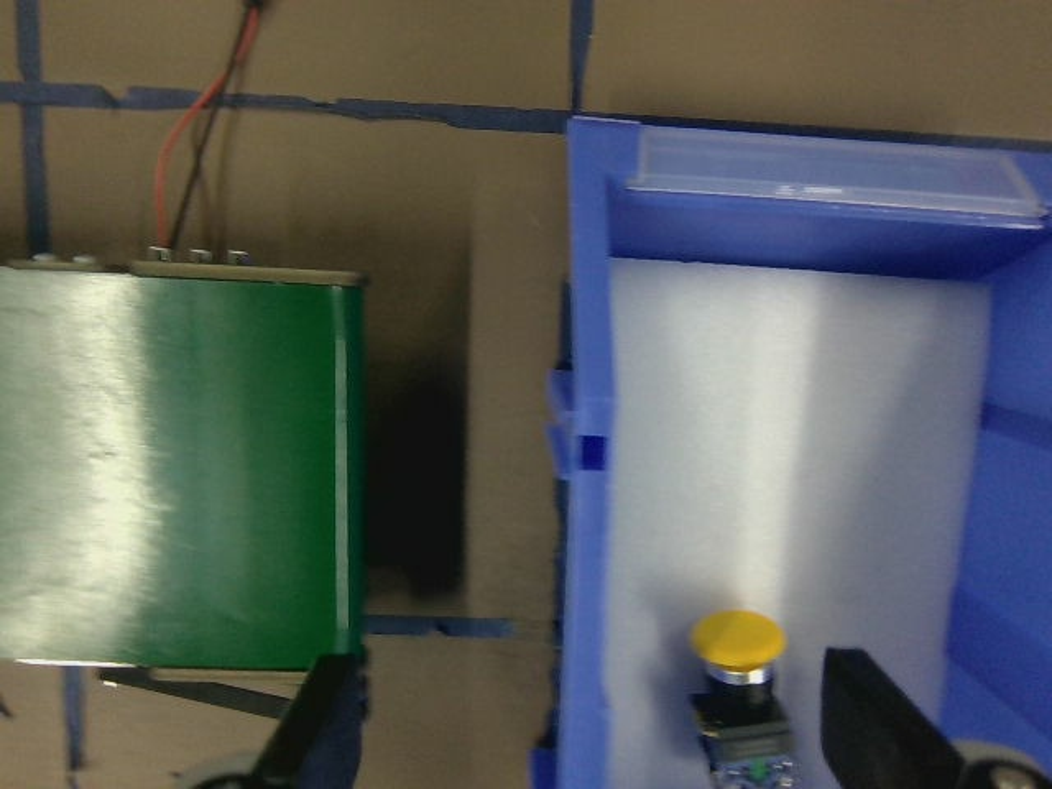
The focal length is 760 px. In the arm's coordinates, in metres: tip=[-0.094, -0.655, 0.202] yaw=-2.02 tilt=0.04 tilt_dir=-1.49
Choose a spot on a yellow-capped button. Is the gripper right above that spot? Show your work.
Yellow-capped button: pixel (738, 691)
Spot straight below the gripper: (562, 570)
Error right in the image ≈ 0.078 m
Error up in the image ≈ -0.082 m
Image right, in the arm's axes = (cos(yaw), sin(yaw)) = (cos(-2.02), sin(-2.02)) = (-0.434, -0.901)
Image up, in the arm's axes = (-sin(yaw), cos(yaw)) = (0.901, -0.434)
Move = error right × image right + error up × image up = 0.078 × (-0.434, -0.901) + (-0.082) × (0.901, -0.434) = (-0.108, -0.035) m
New position = tip + move = (-0.094, -0.655) + (-0.108, -0.035) = (-0.202, -0.690) m
Distance to move = √((-0.108)² + (-0.035)²) = 0.114 m
Lined up (within 0.02 m)? 0.114 ≥ 0.02, so no
